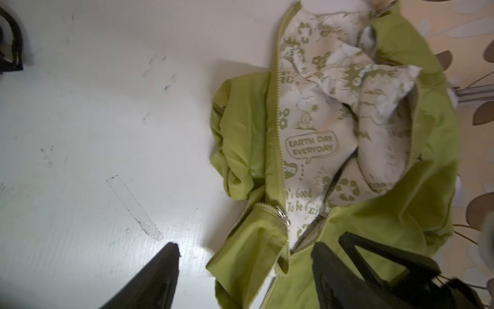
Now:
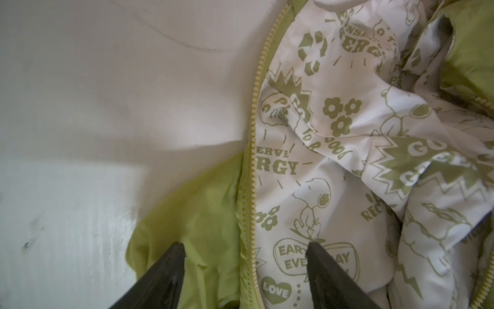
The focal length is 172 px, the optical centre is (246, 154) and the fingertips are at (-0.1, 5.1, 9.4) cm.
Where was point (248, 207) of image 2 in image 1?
[274, 102]
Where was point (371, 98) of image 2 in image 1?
[334, 48]
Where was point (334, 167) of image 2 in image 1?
[320, 92]
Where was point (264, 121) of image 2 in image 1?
[282, 56]
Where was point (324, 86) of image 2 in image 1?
[312, 49]
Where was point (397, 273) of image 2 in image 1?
[359, 139]
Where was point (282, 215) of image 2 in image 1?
[290, 120]
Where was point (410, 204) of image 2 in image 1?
[359, 97]
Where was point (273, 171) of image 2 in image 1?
[286, 82]
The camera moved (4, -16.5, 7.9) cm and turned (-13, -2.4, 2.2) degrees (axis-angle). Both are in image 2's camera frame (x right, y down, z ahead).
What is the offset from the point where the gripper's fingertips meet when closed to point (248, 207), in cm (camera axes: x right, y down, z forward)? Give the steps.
In image 1: (274, 102)
Lens distortion: small
Corrected for the turn = (274, 102) rotated by (13, 2.4, -2.2) degrees = (282, 53)
Parallax in y = 53 - 207 = -154 px
Pixels from centre = 53 - 154 = -101 px
Depth = (focal length * move down - pixels from centre * move ahead) / parallax = (172 * (-16.5) - (-101) * 7.9) / (-154) = (-2838 - (-797.9)) / (-154) = -2040.1 / (-154) = 13.2 cm
Right of the camera: about 0.2 cm
Down from the camera: about 3.8 cm
Offset = (right, down, depth) - fingertips = (0.2, 3.8, 13.2) - (-0.1, 5.1, 9.4) = (0.3, -1.3, 3.8) cm
Between the fingers? no
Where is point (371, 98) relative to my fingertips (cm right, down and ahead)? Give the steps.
In image 1: (334, 48)
Lens distortion: small, but non-square pixels can throw off triangulation
Depth by eye: about 13.0 cm
Right of the camera: about 9.4 cm
Down from the camera: about -4.0 cm
Offset = (right, down, depth) - fingertips = (9.4, -4.0, 13.0) - (-0.1, 5.1, 9.4) = (9.5, -9.1, 3.6) cm
Between the fingers? no
